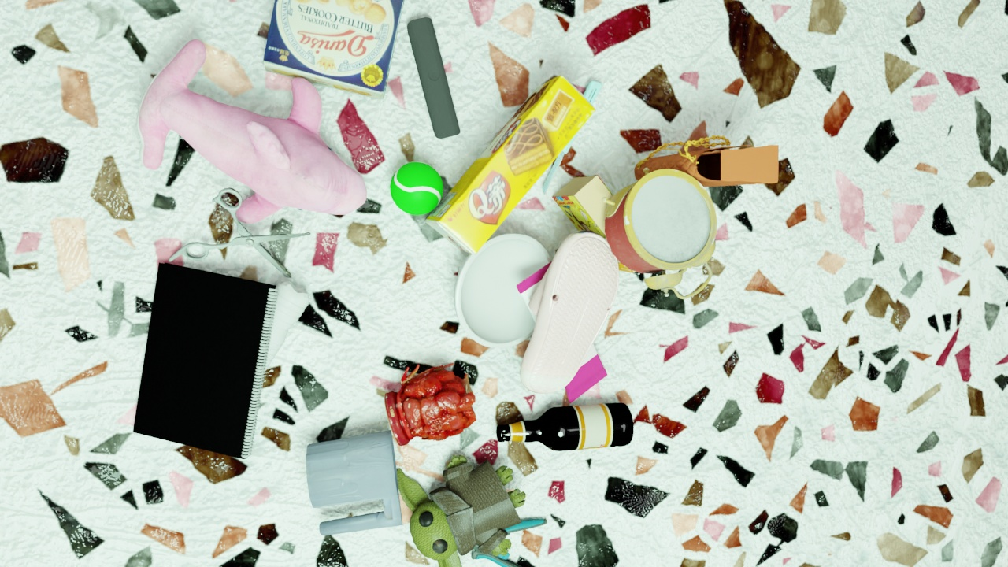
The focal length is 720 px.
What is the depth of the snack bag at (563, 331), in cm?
95.9
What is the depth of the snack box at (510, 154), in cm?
89.0
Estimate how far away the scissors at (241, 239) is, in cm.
84.9
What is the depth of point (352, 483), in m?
0.859
